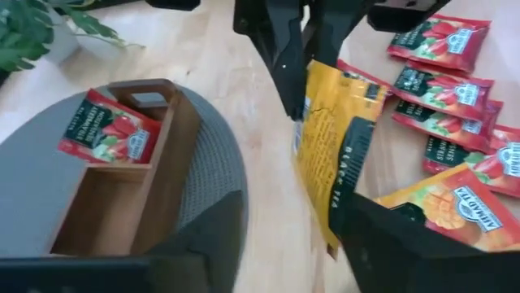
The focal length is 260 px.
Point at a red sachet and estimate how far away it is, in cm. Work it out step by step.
Location: (110, 134)
Opposite edges: (97, 163), (128, 107)
Size in the image = √((128 - 97)² + (163 - 107)²) = 64 px
Actual size ≈ 6.3 cm
Depth = focal length · actual size / size in the image = 260 · 6.3 / 64 = 25.6 cm
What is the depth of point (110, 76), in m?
0.380
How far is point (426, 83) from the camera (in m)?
0.247
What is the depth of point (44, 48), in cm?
34.6
